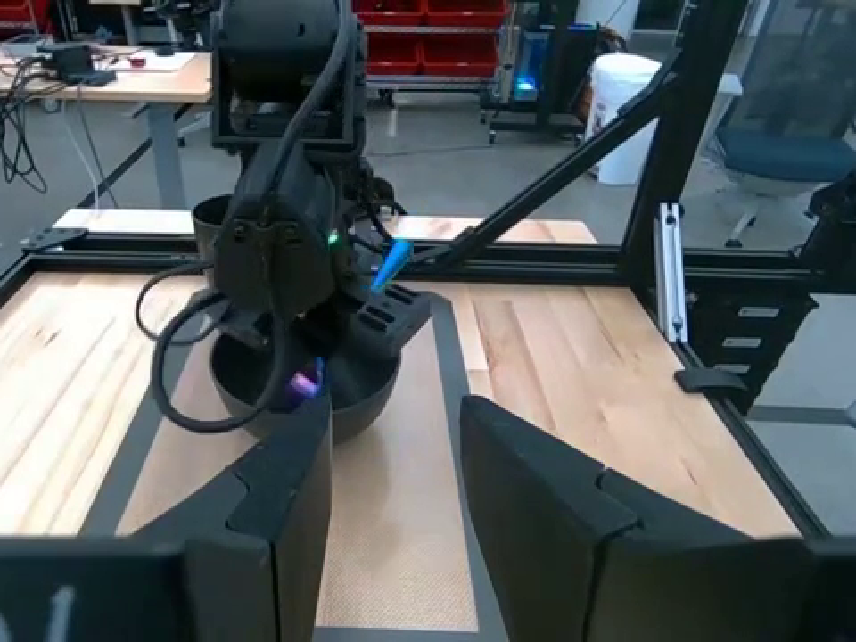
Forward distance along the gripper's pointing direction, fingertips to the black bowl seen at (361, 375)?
Approx. 327 millimetres.
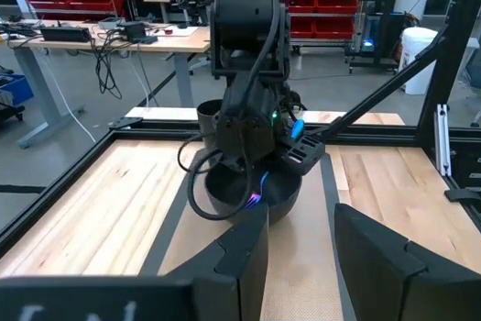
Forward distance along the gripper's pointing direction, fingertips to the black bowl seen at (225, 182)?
Approx. 358 millimetres.
